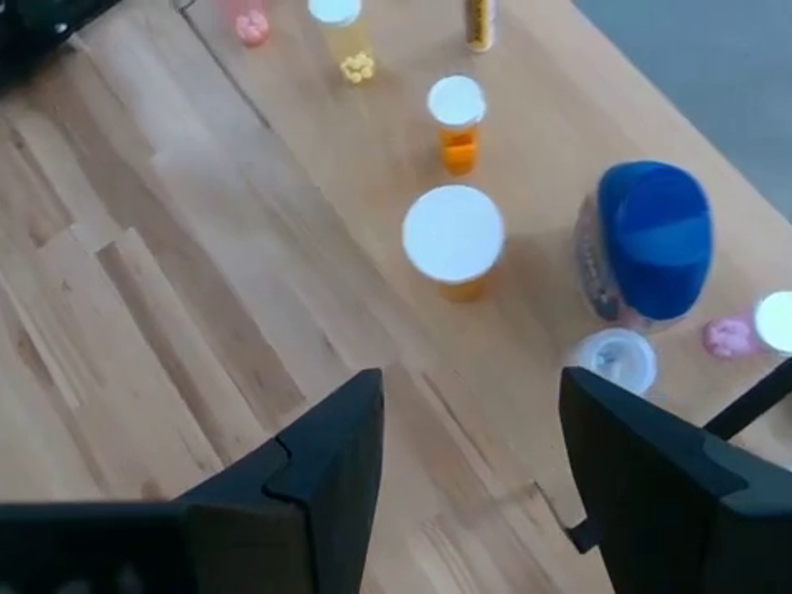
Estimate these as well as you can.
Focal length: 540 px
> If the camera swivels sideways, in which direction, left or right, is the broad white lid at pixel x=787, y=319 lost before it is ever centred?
Left
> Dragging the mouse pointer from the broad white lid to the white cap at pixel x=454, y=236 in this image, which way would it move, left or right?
Left
